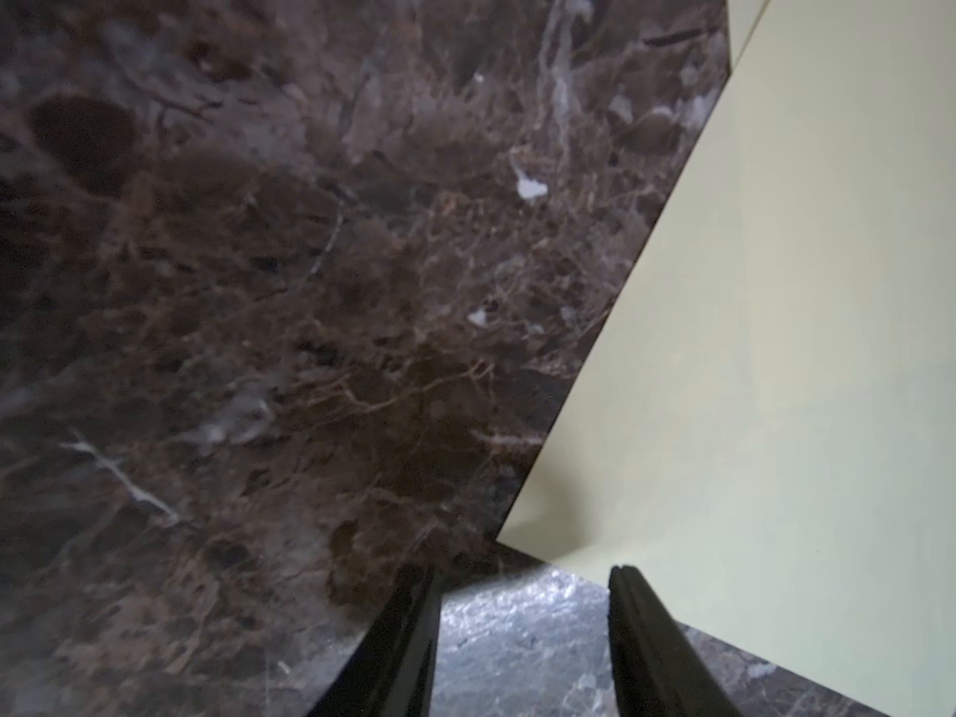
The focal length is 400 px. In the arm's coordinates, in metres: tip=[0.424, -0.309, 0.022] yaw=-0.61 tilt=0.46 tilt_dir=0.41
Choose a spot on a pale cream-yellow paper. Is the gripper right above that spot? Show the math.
Pale cream-yellow paper: at (811, 444)
Going straight down, the gripper lands at: (513, 564)
Gap right in the picture ~ 0.094 m
Gap up in the picture ~ 0.023 m
Picture right, in the arm's axes = (cos(yaw), sin(yaw)) = (cos(-0.61), sin(-0.61)) = (0.820, -0.573)
Picture up, in the arm's axes = (-sin(yaw), cos(yaw)) = (0.573, 0.820)
Move = gap right * picture right + gap up * picture up = 0.094 * (0.820, -0.573) + 0.023 * (0.573, 0.820) = (0.090, -0.035) m
New position = tip + move = (0.424, -0.309) + (0.090, -0.035) = (0.514, -0.344) m
Distance to move = sqrt(0.090**2 + (-0.035)**2) = 0.097 m
Lined up (within 0.02 m)? 0.097 >= 0.02, so no
